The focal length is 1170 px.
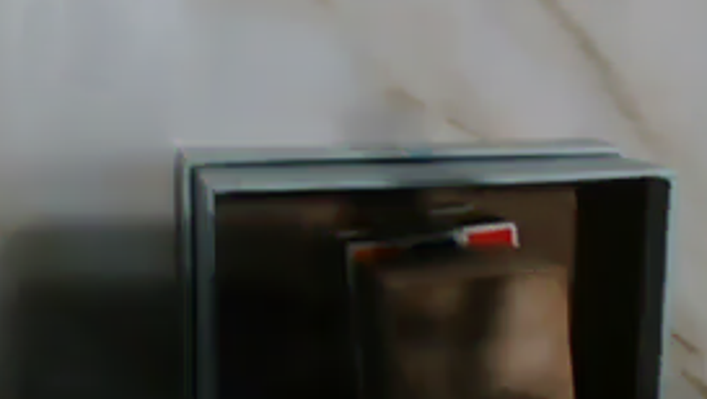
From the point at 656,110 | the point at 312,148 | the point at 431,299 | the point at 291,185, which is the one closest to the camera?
the point at 431,299

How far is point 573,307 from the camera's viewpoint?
0.445 metres

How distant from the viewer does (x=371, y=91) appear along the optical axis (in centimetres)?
41.8

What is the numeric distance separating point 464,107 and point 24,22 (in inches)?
6.17

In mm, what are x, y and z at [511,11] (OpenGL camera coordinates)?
(56, 67, -425)

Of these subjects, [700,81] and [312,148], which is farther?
[700,81]

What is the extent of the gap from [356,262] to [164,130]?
0.298ft

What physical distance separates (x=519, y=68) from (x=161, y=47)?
12.9 cm

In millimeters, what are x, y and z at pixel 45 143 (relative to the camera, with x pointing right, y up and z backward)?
(-105, 19, -395)

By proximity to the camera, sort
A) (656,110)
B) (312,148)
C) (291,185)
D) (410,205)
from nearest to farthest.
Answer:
(291,185) < (410,205) < (312,148) < (656,110)

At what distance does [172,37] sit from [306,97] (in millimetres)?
51

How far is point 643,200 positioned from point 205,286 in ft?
0.470

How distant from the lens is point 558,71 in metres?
0.432

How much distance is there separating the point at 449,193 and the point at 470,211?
27 mm

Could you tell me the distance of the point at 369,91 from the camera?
418 mm

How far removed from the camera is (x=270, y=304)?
418mm

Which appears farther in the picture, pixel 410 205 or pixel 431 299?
pixel 410 205

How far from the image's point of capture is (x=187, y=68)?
403 mm

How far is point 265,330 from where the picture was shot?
0.419 meters

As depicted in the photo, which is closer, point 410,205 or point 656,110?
point 410,205

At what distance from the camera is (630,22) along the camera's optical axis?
435mm

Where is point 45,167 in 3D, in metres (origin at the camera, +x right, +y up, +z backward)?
(-0.106, 0.011, -0.396)

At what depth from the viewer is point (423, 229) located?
1.234 feet
